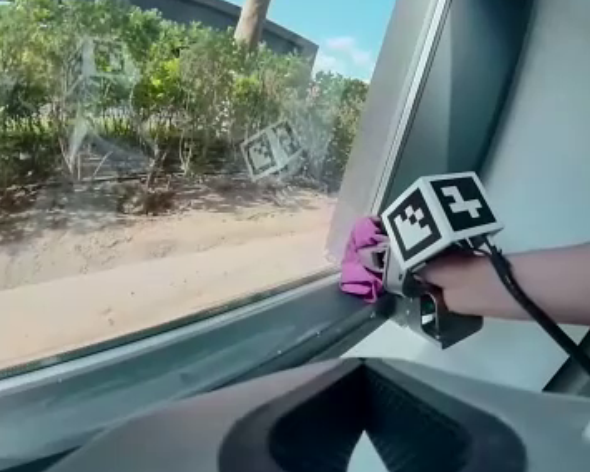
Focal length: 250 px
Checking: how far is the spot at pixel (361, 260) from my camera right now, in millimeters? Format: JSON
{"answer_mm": 335}

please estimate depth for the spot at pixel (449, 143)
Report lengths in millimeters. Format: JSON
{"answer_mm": 287}

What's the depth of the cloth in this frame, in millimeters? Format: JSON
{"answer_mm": 323}

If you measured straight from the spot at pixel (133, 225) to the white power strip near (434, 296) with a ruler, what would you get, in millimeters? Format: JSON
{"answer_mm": null}

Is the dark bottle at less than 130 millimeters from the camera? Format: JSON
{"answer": null}

